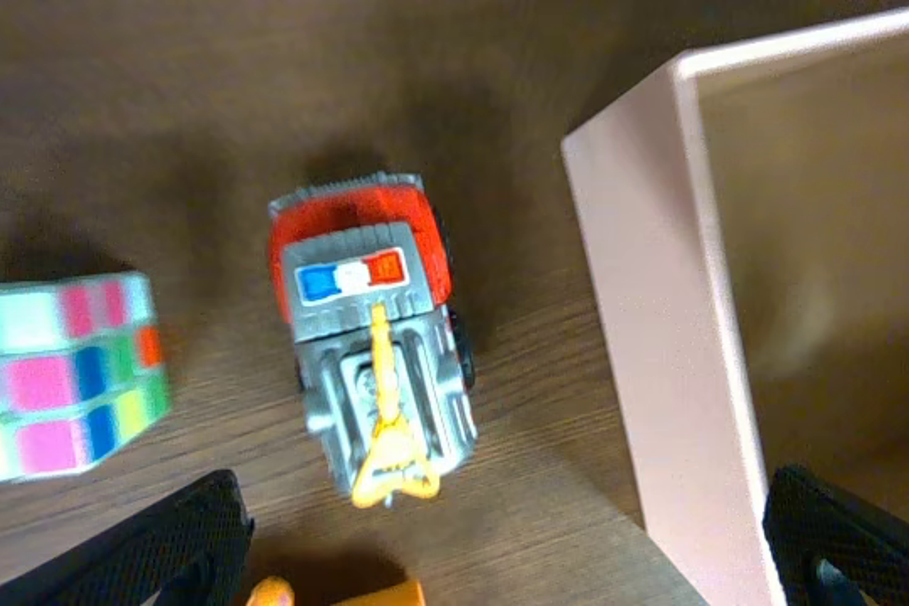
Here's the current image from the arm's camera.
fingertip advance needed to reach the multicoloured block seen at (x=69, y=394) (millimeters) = 58
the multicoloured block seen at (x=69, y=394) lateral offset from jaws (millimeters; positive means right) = -127
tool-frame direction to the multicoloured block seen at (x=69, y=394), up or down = down
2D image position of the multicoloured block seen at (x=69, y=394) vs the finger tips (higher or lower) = higher
